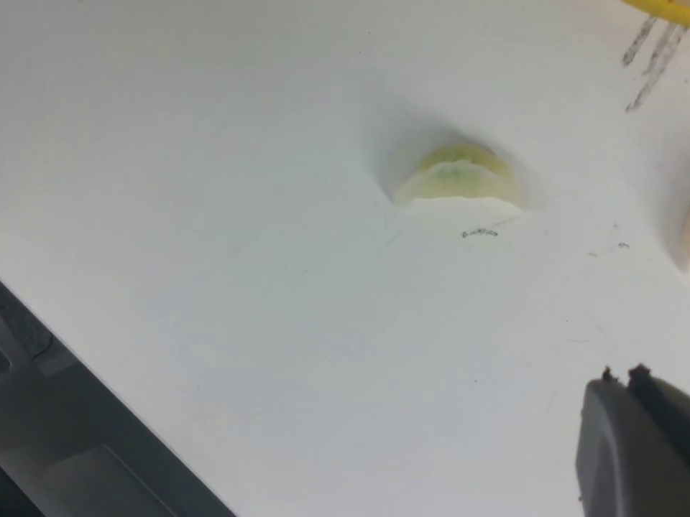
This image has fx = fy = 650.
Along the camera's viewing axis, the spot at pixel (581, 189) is 29.6 cm out.
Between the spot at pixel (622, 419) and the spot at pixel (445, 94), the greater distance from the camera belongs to the spot at pixel (445, 94).
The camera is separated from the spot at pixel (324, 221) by 32.2 cm.
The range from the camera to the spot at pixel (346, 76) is 32.7 cm.
